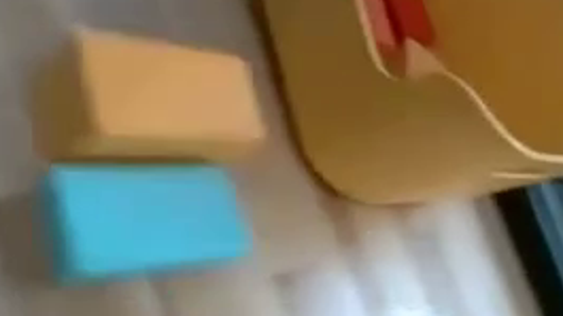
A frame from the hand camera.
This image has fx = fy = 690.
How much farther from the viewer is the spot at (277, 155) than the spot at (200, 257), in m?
0.068
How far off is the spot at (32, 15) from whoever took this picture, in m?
0.208
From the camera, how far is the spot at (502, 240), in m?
0.368
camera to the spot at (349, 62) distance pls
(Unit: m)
0.245
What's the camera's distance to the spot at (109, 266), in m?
0.174
